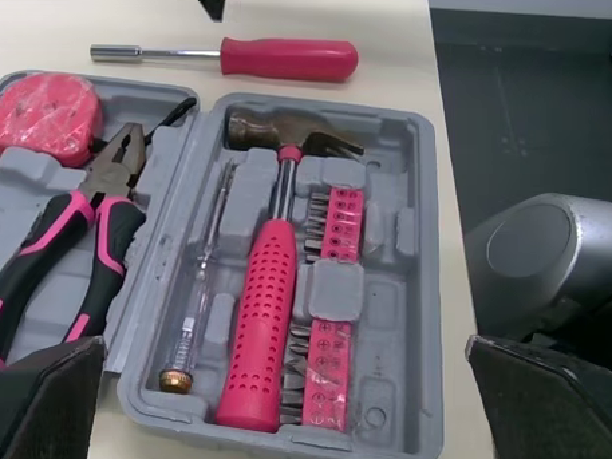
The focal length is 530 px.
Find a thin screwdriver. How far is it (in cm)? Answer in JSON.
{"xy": [326, 60], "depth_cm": 32.8}
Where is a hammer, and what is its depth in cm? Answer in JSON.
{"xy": [248, 404], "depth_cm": 19.1}
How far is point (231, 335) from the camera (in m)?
0.222
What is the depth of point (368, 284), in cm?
24.2
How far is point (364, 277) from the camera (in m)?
0.243
